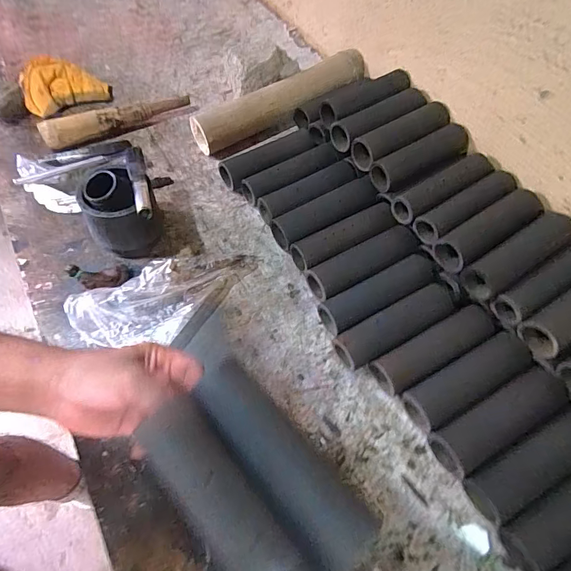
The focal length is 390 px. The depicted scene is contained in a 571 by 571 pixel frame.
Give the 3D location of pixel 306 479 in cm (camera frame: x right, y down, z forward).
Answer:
(1.7, 16.2, 32.2)

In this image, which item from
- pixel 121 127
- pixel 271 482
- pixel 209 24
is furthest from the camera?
pixel 209 24

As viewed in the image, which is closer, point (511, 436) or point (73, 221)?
point (511, 436)

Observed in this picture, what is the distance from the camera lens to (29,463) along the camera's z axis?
63.0 cm

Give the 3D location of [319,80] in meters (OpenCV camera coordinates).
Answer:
(0.069, -0.417, 0.786)

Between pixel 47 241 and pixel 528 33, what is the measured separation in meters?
0.775

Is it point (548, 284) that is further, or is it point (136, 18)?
point (136, 18)

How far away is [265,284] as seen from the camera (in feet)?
2.000

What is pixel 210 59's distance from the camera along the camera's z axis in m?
0.907

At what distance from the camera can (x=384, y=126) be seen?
66.2 centimetres

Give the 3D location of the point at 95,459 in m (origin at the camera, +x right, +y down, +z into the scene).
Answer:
(-0.232, 0.212, 0.469)

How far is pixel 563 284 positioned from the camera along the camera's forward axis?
0.532 m

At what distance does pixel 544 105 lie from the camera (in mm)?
548

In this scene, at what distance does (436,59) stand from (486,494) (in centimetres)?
67.2

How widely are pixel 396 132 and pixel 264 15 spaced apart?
0.628 metres

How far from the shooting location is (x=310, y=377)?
54.2 centimetres

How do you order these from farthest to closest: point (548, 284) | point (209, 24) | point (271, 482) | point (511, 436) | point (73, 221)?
point (209, 24)
point (73, 221)
point (548, 284)
point (511, 436)
point (271, 482)

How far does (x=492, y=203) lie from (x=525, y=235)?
0.236ft

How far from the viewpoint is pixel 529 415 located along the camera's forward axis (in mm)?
484

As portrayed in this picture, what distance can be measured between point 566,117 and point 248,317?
1.723 ft

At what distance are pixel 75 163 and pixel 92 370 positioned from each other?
0.528 m

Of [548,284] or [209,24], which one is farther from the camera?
[209,24]

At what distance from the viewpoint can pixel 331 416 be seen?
0.518 m
